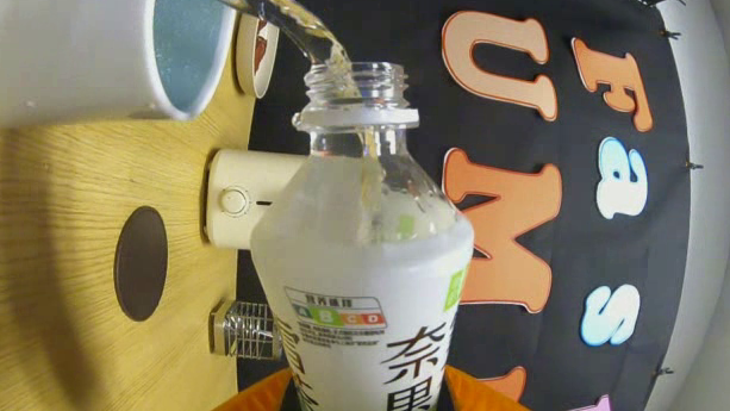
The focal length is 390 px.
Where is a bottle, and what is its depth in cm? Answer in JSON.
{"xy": [365, 235], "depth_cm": 7.9}
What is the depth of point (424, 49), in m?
0.770
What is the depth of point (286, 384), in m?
0.125
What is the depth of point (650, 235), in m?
0.916
